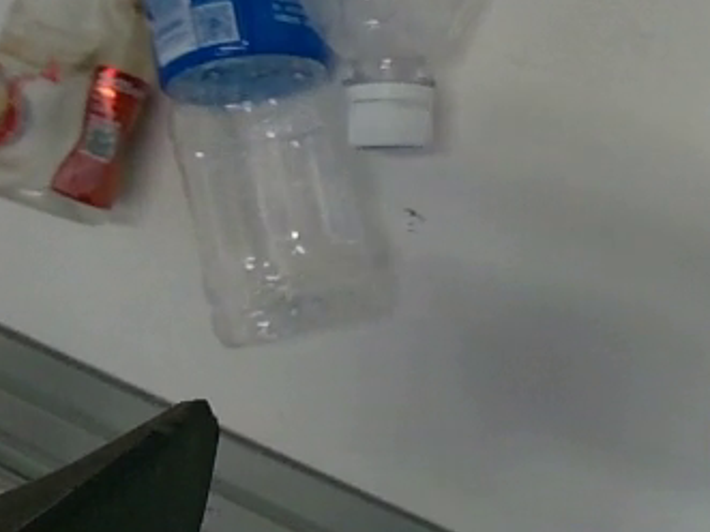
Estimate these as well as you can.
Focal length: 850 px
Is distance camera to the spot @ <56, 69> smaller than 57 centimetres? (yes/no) yes
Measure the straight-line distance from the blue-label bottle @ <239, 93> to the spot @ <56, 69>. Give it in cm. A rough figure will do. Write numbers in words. eight centimetres
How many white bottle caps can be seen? One
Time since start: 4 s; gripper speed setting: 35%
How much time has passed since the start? 4 s
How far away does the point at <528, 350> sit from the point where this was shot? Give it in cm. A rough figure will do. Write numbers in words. thirty-one centimetres
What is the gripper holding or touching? Nothing
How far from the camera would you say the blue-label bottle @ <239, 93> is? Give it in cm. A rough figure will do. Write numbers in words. thirty-two centimetres
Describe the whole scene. A clear plastic bottle with a blue label lies on a pale surface, next to another clear item with a white cap. At the upper left there is a shiny red wrapper or crushed can and some clear plastic packaging. A dark gripper finger reaches in at the lower left, over a grey metal-looking edge.
